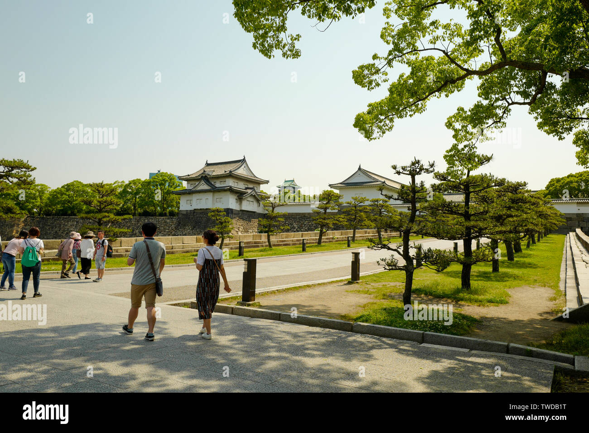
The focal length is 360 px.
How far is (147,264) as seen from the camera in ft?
17.6

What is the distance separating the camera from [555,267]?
15539 millimetres

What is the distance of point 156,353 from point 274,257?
703 inches

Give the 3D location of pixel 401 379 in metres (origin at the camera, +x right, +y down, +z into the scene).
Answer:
(1.19, 1.81, 4.02)

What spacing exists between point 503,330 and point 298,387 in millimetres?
4288

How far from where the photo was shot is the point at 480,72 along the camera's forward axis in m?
8.09

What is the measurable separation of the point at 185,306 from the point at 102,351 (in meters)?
3.82

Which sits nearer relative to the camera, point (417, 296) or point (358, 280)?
point (417, 296)

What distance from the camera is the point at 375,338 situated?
593cm

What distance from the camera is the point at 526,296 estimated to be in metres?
9.67

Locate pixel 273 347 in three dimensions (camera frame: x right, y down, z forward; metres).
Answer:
(-0.29, 1.87, 5.18)

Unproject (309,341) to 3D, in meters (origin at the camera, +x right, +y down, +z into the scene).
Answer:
(0.23, 1.92, 5.58)

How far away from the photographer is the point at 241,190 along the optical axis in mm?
44531

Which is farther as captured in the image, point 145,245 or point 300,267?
point 300,267

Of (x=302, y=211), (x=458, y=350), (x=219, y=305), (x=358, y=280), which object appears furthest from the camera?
(x=302, y=211)

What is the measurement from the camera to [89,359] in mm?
4348

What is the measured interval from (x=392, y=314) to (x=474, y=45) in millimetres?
6410

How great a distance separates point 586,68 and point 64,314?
10627 mm

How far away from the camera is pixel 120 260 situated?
18781mm

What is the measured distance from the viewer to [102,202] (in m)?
21.4

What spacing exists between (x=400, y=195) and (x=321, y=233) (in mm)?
23642
